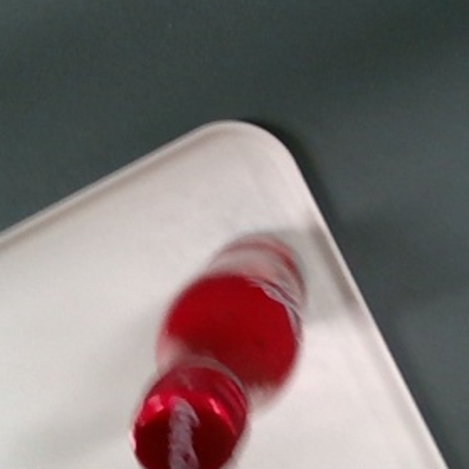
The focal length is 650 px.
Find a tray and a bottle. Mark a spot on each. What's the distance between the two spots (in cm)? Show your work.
Tray: pixel (2, 365), depth ≈ 33.8 cm
Bottle: pixel (229, 338), depth ≈ 22.8 cm
Difference in the image plane ≈ 13.0 cm
Depth difference = 33.8 − 22.8 = 11.0 cm
Straight-line distance = √(difference in the image plane² + depth difference²) = √(13.0² + 11.0²) = 17.0 cm
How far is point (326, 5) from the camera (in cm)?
30.2
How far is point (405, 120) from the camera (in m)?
0.31
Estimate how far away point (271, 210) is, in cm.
31.9
